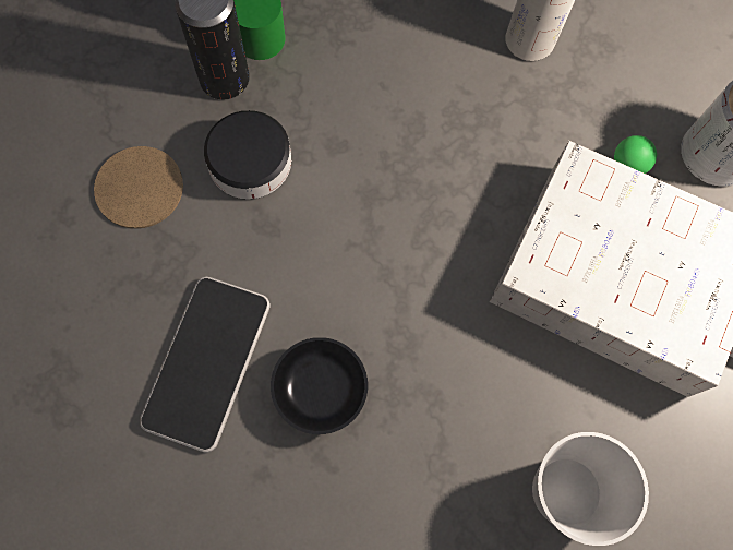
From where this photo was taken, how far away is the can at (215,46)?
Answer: About 73 cm
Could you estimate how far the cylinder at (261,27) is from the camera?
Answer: About 78 cm
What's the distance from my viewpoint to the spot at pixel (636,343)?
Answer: About 69 cm
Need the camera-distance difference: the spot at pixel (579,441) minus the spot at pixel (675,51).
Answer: About -19 cm
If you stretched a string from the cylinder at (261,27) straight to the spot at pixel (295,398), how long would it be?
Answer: About 37 cm
